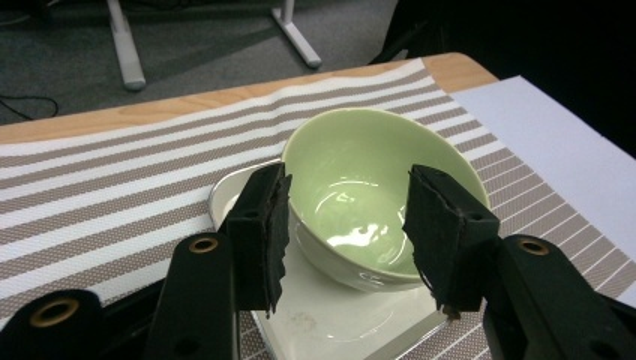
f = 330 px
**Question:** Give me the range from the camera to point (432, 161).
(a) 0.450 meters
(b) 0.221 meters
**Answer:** (b)

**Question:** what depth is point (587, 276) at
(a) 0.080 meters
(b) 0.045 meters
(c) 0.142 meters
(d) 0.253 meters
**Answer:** (d)

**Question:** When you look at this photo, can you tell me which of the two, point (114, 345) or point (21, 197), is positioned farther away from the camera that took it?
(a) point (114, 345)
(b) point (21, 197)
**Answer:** (b)

